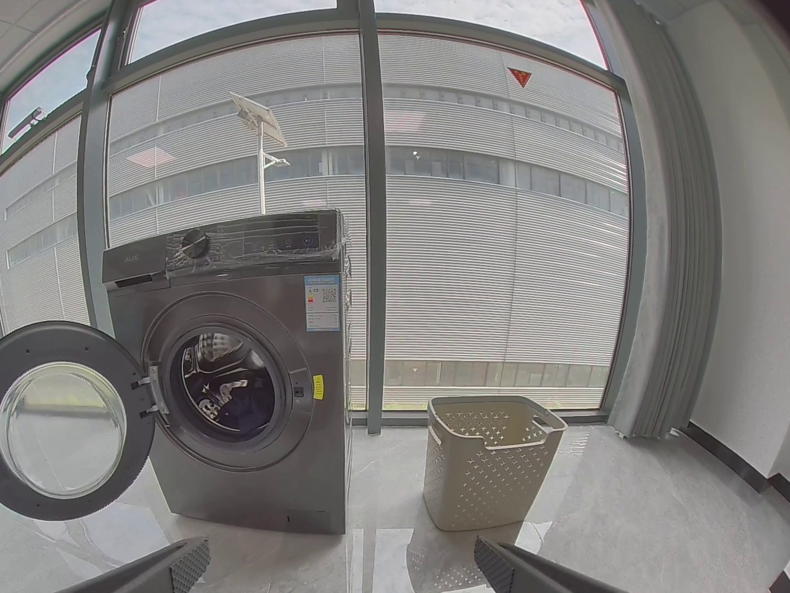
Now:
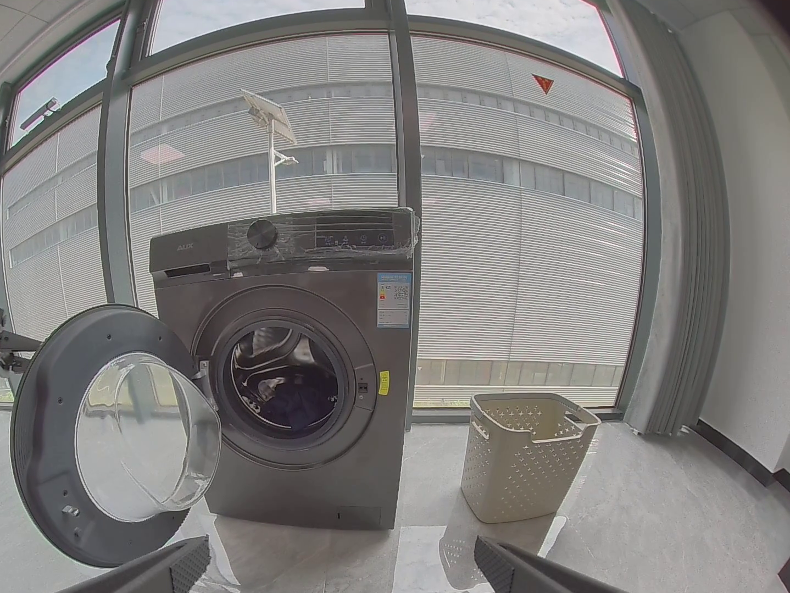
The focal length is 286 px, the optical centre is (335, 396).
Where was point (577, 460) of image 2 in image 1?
[542, 467]
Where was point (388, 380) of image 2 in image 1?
[322, 384]
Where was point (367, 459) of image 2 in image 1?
[310, 463]
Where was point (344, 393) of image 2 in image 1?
[281, 397]
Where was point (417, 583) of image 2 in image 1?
[368, 589]
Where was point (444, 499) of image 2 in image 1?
[406, 504]
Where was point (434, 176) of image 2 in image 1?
[401, 174]
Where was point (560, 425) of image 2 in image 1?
[528, 429]
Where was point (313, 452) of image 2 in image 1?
[258, 455]
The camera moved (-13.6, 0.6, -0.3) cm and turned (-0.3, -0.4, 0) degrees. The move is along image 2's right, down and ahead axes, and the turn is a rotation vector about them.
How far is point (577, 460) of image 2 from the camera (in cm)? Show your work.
Match in image 1: (542, 467)
Lens distortion: too large to triangulate
Depth ≈ 68.8 cm
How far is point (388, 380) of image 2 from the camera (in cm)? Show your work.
Match in image 1: (322, 384)
Lens distortion: small
Corrected for the turn = (322, 384) rotated by (0.3, 0.4, 0) degrees = (324, 383)
Disparity in x = 324 - 388 = -64 px
Pixels from centre = 324 - 335 = -11 px
Depth = (focal length * move right - pixels from centre * move ahead) / disparity = (286 * (-13.6) - (-11) * (-0.3)) / (-64) = (-3889.6 - 3.3) / (-64) = -3892.9 / (-64) = 60.8 cm
